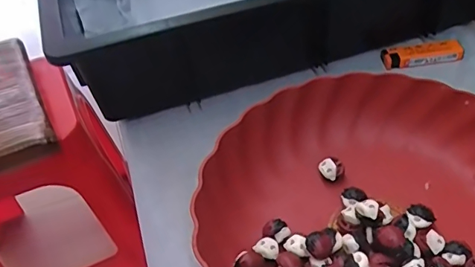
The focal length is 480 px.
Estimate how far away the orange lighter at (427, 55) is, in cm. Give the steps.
Edges: (381, 60), (463, 48)
Physical size ≈ 8.4 cm
Size in pixels = sqrt((463 - 381)^2 + (60 - 48)^2) = 83 px
Depth = focal length * physical size / size in pixels = 480 * 8.4 / 83 = 48.6 cm
